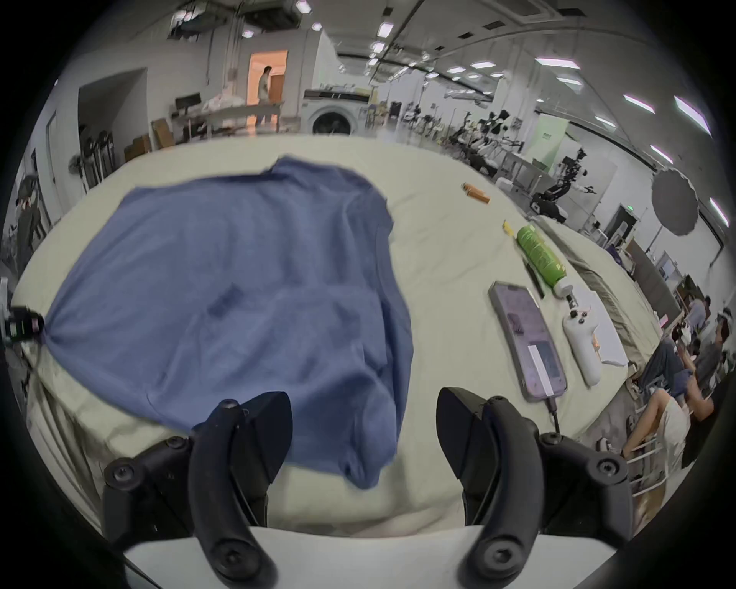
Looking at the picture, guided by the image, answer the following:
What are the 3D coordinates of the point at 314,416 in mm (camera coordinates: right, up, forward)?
(-41, -91, 145)

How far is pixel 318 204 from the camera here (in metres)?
0.34

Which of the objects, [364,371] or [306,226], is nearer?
[364,371]

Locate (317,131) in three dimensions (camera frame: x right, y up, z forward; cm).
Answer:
(-47.7, 153.6, 164.1)

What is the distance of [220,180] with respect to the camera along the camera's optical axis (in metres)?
0.36

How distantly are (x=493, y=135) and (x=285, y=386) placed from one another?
5331 millimetres

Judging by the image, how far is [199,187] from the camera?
13.65 inches

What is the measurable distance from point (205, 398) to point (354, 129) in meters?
2.17

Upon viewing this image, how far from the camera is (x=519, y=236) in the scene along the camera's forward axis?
1.326 ft

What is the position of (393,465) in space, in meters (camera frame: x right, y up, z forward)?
(0.019, -0.132, 0.135)

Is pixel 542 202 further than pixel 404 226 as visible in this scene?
Yes

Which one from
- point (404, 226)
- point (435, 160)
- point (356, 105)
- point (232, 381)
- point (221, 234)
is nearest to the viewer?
point (232, 381)

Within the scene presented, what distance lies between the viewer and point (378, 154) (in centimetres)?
66.5

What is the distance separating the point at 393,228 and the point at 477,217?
255 millimetres

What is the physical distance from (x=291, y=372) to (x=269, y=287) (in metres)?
0.10

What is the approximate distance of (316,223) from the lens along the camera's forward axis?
30.9 centimetres

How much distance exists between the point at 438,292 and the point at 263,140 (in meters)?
0.92

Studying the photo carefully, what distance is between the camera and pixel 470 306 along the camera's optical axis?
0.829 feet

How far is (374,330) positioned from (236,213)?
301 millimetres

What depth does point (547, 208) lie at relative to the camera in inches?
104.53

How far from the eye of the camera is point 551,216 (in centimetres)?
271.1

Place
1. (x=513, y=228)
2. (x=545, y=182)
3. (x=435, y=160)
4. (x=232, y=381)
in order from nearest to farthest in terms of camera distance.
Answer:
1. (x=232, y=381)
2. (x=513, y=228)
3. (x=435, y=160)
4. (x=545, y=182)
